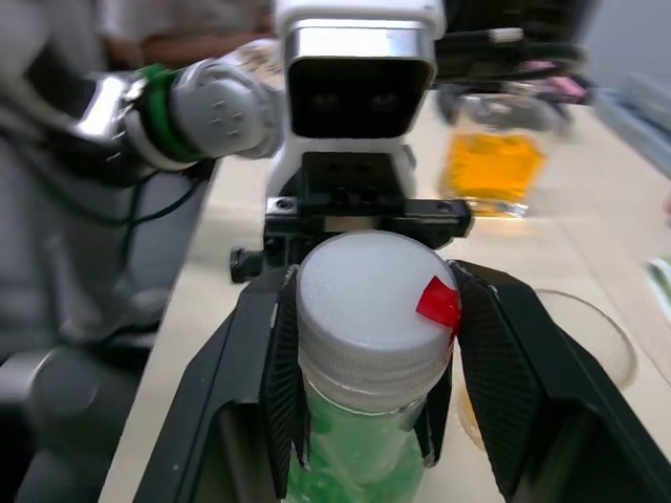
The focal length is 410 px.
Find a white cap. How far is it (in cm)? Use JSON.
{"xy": [371, 353], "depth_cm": 8.3}
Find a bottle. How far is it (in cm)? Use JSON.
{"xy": [506, 133], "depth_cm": 39.9}
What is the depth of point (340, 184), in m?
0.14
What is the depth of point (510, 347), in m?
0.07
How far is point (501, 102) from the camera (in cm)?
40.4
